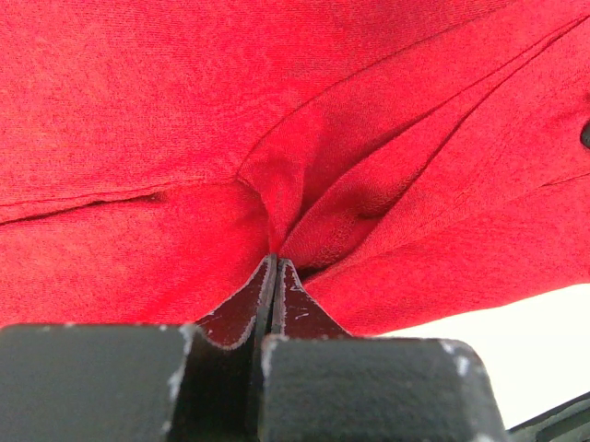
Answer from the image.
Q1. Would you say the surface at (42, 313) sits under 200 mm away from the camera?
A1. Yes.

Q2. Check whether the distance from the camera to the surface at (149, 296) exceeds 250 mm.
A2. No.

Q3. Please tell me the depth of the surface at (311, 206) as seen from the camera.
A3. About 152 mm.

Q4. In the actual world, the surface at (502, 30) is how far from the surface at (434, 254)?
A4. About 108 mm.

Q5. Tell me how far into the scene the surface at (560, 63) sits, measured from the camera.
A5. About 159 mm.

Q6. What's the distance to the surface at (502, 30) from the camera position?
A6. About 150 mm.

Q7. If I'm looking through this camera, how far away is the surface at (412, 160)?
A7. About 151 mm.

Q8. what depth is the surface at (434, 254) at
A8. About 193 mm.

